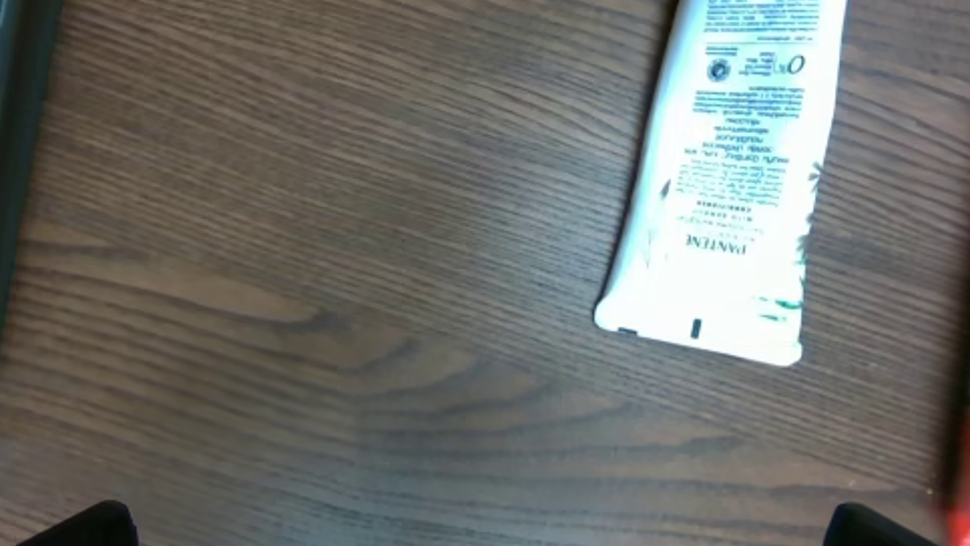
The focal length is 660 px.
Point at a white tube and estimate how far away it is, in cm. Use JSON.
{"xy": [728, 149], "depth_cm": 23.3}
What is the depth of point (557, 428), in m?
0.27
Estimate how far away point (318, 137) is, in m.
0.27
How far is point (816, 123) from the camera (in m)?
0.22
